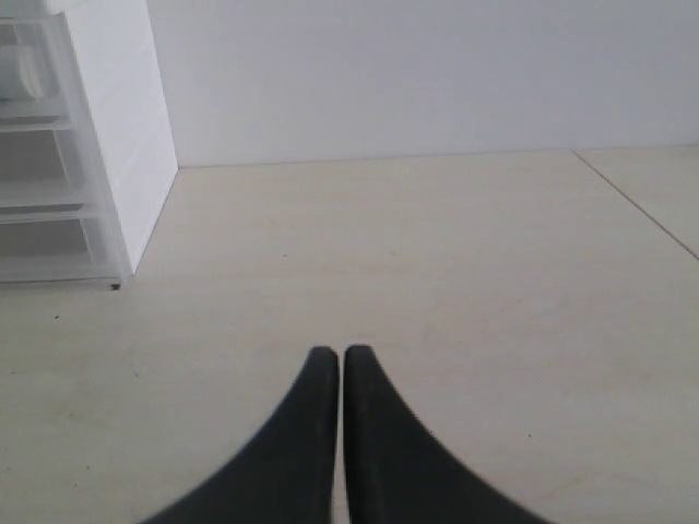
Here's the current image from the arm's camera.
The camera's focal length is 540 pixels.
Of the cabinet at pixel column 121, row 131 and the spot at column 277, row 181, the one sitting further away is the spot at column 277, row 181.
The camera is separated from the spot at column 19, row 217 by 43 centimetres.
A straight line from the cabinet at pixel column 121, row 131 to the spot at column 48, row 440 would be 26 centimetres long.
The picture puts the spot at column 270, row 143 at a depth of 67 centimetres.
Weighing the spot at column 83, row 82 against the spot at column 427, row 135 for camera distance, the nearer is the spot at column 83, row 82.
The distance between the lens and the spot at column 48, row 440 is 33 centimetres.
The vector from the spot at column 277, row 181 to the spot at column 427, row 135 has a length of 20 centimetres.
